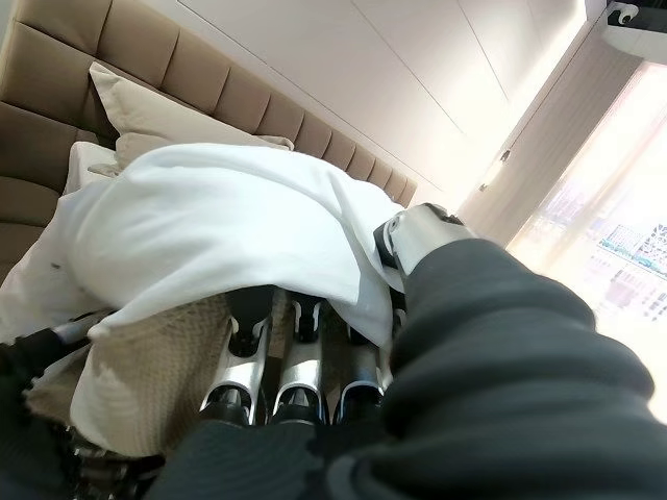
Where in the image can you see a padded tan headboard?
[125, 63]

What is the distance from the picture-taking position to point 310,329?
10.3 centimetres

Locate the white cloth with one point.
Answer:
[229, 229]

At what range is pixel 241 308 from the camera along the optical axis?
93 mm

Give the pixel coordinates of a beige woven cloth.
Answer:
(166,354)
